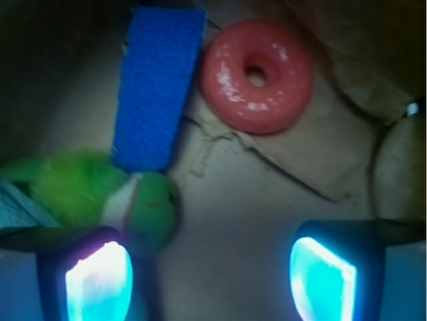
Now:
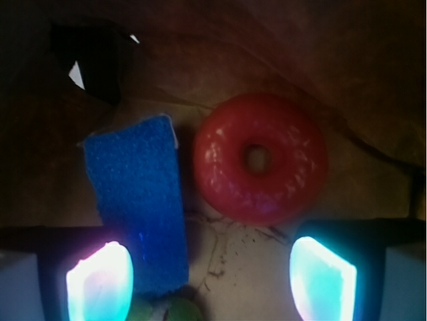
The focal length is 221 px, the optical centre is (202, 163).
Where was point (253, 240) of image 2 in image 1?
[235, 152]
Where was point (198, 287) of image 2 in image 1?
[178, 180]
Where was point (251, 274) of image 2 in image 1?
[227, 180]
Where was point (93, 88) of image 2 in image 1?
out of view
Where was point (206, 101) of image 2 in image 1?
[225, 24]
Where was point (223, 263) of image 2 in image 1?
[204, 165]
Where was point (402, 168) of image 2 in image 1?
[369, 123]
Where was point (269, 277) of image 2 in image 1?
[241, 186]
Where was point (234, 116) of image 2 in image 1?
[248, 31]
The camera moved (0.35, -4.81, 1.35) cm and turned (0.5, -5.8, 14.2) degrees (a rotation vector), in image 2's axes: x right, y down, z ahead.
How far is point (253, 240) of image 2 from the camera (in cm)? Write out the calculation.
Same point in image 1: (235, 152)
Lens distortion: small
Without the rotation = (235, 152) rotated by (-0.5, 5.8, -14.2) degrees = (254, 143)
Shift in y = 143 - 240 = -97 px
Pixels from centre = 143 - 163 = -20 px
Depth = (focal length * move down - pixels from centre * move ahead) / shift = (221 * (-4.81) - (-20) * 1.35) / (-97) = (-1063.01 - (-27)) / (-97) = -1036.01 / (-97) = 10.7 cm
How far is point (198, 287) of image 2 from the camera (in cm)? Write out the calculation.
Same point in image 1: (178, 180)
Lens distortion: small
Without the rotation = (178, 180) rotated by (-0.5, 5.8, -14.2) degrees = (205, 184)
Shift in y = 184 - 287 = -103 px
Pixels from centre = 184 - 163 = 21 px
Depth = (focal length * move down - pixels from centre * move ahead) / shift = (221 * (-4.81) - 21 * 1.35) / (-103) = (-1063.01 - 28.35) / (-103) = -1091.36 / (-103) = 10.6 cm
